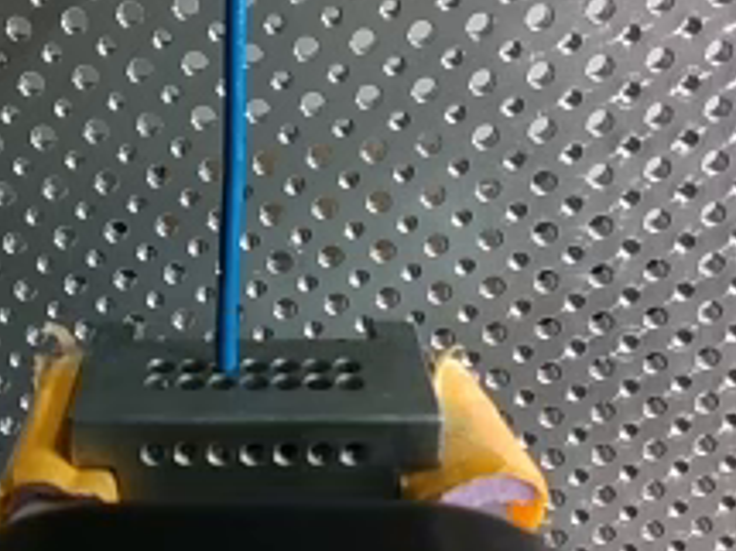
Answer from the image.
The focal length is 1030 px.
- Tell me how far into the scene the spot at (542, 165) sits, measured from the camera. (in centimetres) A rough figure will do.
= 39
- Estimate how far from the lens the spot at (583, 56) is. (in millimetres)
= 371
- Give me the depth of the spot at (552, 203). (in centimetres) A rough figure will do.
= 39
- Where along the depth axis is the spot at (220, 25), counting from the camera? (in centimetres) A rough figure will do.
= 36
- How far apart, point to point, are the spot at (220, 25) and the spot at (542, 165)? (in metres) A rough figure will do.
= 0.13
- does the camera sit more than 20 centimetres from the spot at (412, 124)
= Yes.
